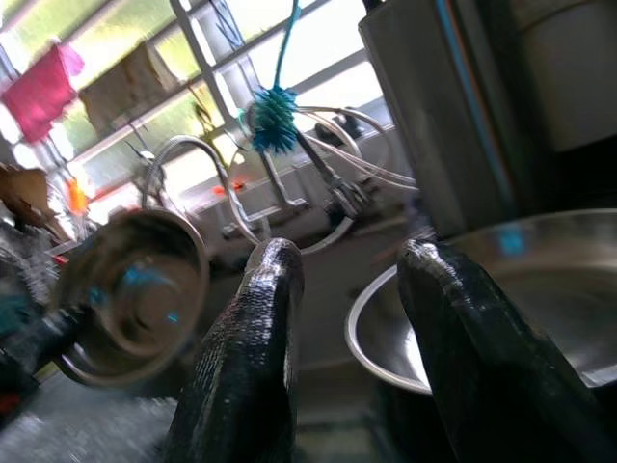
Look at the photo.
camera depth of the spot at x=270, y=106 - 501 mm
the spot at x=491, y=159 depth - 337 mm
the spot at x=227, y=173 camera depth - 759 mm
